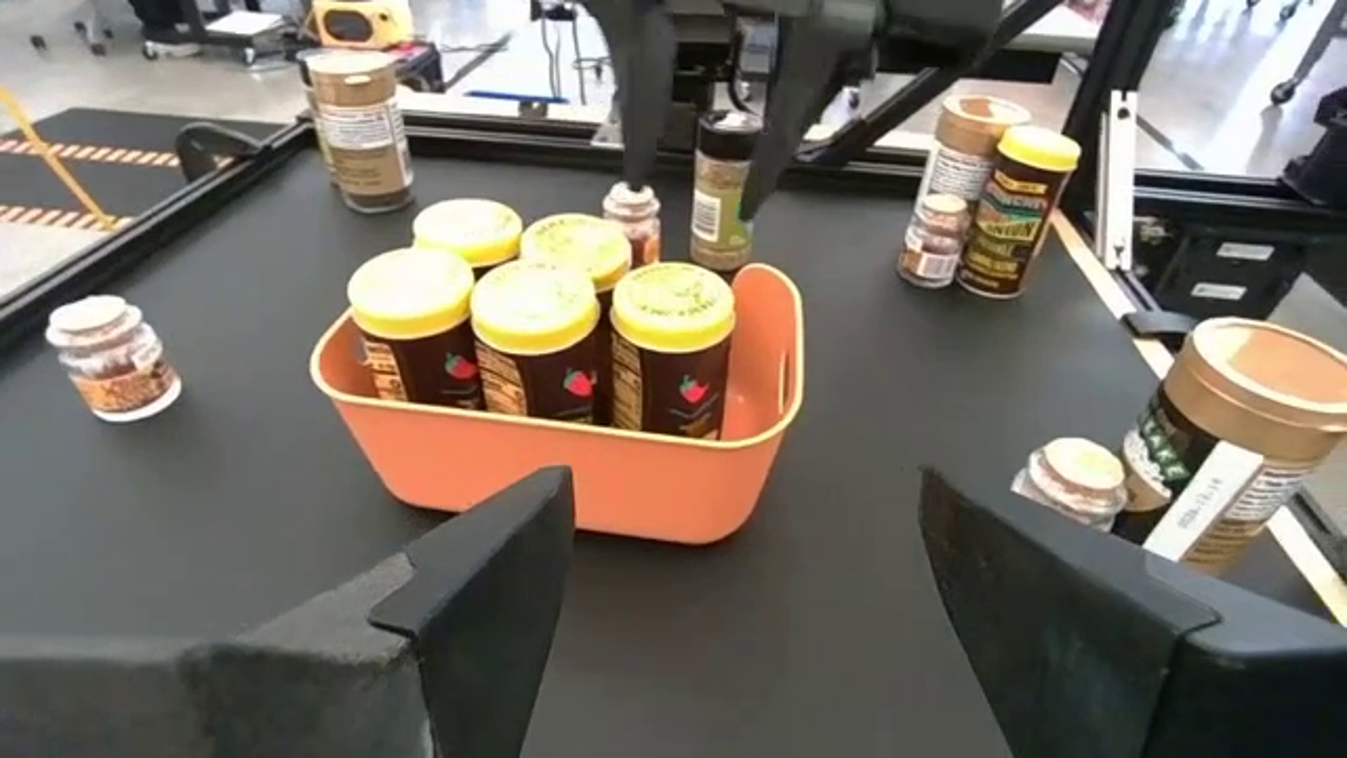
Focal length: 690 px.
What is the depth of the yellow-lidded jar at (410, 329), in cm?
26.4
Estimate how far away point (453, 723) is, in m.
0.067
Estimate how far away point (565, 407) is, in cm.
28.0
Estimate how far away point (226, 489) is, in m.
0.327
